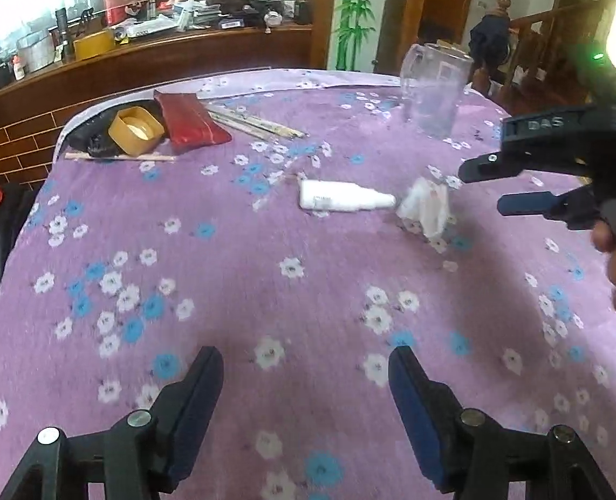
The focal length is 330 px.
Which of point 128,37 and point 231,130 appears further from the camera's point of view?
point 128,37

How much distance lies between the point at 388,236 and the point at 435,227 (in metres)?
0.055

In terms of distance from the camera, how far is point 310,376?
22.8cm

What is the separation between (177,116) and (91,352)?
344mm

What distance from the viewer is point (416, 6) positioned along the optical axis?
2.247 feet

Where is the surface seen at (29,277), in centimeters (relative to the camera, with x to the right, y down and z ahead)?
(-28.8, 2.4, 25.2)

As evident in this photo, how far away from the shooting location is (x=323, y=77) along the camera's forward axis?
60.9 centimetres

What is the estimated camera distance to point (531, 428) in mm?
198

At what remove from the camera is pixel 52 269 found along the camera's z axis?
26.4 centimetres

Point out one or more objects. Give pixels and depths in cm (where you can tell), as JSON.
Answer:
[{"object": "clear glass", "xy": [436, 88]}, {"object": "bench", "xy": [254, 293], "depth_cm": 27.2}]

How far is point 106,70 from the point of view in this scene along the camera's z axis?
599 mm

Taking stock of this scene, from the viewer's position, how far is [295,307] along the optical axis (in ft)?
0.877

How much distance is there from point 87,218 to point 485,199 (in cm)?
49.9

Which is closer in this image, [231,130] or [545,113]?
[545,113]

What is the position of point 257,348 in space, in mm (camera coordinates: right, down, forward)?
(-38, 74, 239)

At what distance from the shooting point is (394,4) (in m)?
0.753

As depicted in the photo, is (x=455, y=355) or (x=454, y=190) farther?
(x=454, y=190)

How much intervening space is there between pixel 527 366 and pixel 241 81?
0.628 m
